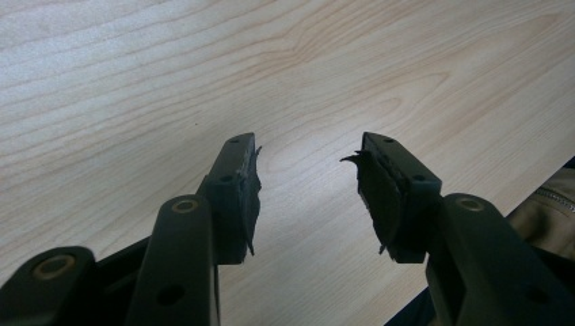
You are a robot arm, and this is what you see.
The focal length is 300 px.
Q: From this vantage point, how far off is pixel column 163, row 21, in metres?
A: 0.146 m
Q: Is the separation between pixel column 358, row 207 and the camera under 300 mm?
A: Yes
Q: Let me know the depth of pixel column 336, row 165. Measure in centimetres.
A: 18.2 cm
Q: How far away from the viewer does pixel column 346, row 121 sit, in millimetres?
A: 184 mm
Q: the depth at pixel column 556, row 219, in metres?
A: 0.272 m
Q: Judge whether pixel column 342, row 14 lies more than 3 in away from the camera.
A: Yes
